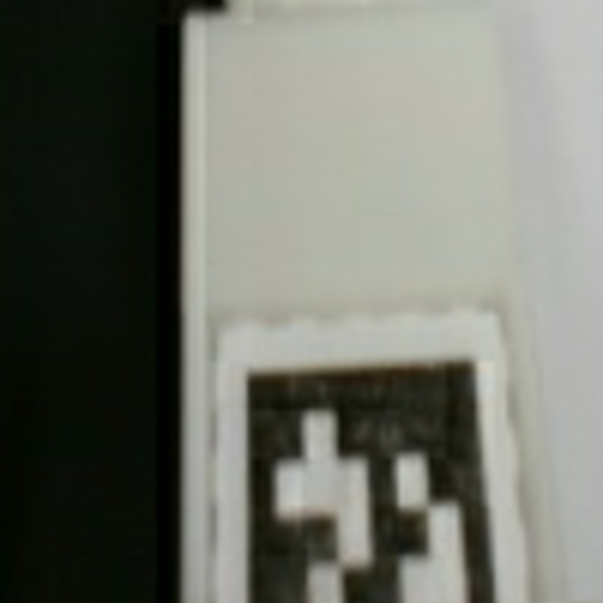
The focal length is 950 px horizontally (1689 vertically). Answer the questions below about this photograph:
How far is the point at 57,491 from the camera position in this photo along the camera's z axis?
0.354ft

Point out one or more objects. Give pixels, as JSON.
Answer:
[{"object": "white table leg", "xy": [364, 388]}]

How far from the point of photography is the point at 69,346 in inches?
4.45

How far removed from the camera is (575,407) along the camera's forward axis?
0.12 meters

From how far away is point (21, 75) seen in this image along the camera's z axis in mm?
124

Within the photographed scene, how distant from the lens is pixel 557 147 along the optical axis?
127 mm

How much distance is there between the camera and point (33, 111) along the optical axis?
122 mm

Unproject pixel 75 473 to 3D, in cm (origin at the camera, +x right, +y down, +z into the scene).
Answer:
(-2.6, 1.1, 10.9)

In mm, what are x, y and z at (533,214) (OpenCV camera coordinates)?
(30, -6, 123)

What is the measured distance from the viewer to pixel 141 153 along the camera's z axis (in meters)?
0.12

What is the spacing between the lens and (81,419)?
4.35 inches
